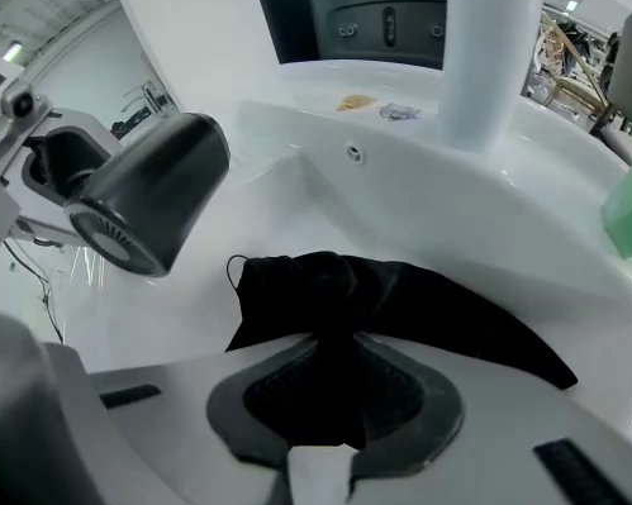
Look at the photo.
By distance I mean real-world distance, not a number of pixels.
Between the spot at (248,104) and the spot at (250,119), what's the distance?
2.7 cm
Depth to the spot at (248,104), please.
26.3 cm
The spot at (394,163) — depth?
14.8 cm
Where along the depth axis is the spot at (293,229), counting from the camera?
28.2 cm
